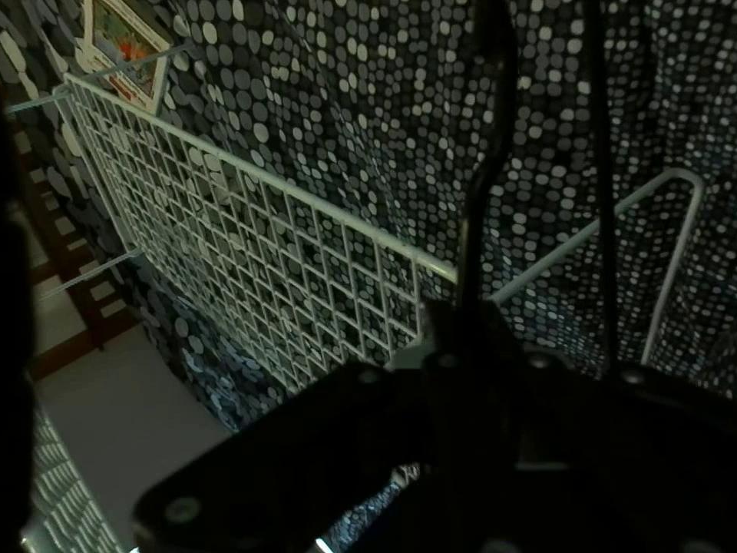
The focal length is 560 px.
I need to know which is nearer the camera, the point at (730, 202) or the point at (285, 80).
point at (730, 202)
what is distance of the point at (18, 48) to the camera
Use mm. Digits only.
1230
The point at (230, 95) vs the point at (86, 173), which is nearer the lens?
point at (230, 95)
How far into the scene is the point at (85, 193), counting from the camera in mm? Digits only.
1473
